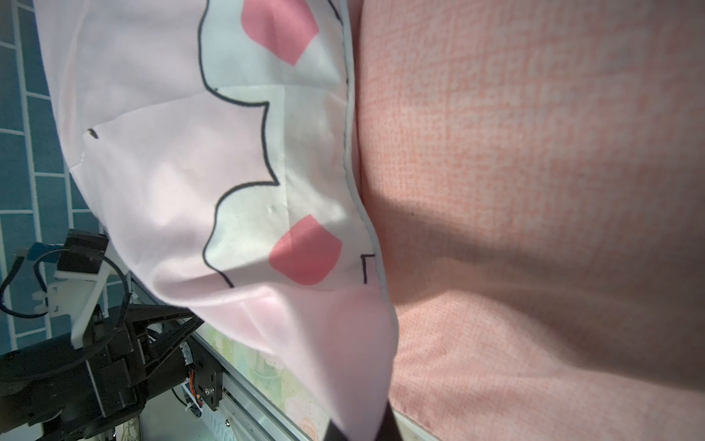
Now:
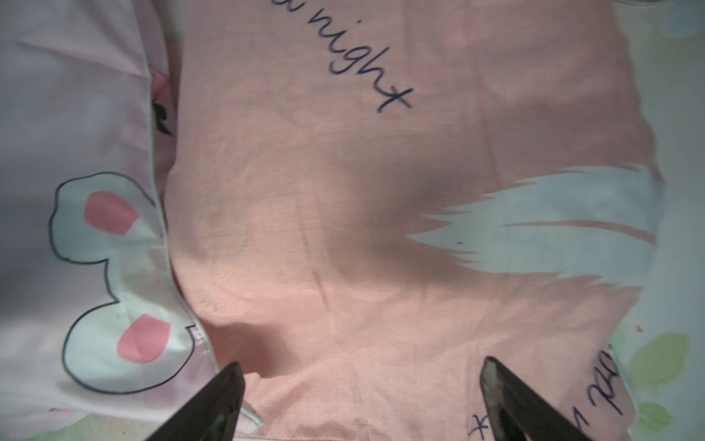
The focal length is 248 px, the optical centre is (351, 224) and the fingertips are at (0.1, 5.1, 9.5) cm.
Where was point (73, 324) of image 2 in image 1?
[218, 202]
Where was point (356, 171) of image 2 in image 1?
out of view
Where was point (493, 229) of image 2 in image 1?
out of view
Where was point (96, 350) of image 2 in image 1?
[243, 254]
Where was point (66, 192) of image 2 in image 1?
out of view
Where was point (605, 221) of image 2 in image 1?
out of view
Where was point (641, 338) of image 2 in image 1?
out of view
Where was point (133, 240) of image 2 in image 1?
[306, 77]
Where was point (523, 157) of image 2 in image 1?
out of view
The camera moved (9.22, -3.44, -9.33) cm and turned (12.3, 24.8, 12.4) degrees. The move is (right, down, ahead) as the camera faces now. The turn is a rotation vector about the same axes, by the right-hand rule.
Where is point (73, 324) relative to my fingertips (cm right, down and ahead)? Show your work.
In image 1: (218, 202)
Lens distortion: small
With the camera's turn undone = (218, 202) rotated by (-12.3, -24.8, -12.4) degrees = (21, 318)
Disparity in x = 21 - 73 = -52 px
Pixels from centre = 21 - 351 = -330 px
Depth = (focal length * move right - pixels from centre * move ahead) / disparity = (248 * 9.22 - (-330) * (-9.33)) / (-52) = (2286.56 - 3078.9) / (-52) = -792.34 / (-52) = 15.2 cm
Right of the camera: about -17.2 cm
Down from the camera: about 5.7 cm
From the fingertips = (right, down, depth) - fingertips = (-17.2, 5.7, 15.2) - (0.1, 5.1, 9.5) = (-17.3, 0.6, 5.7) cm
Is that point where the fingertips would close? no
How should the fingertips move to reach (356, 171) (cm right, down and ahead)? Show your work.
In image 1: out of view, so can't triangulate
Depth: about 15.3 cm
Right of the camera: about 0.3 cm
Down from the camera: about -3.1 cm
From the fingertips = (right, down, depth) - fingertips = (0.3, -3.1, 15.3) - (0.1, 5.1, 9.5) = (0.2, -8.2, 5.8) cm
Is that point where the fingertips would close? no
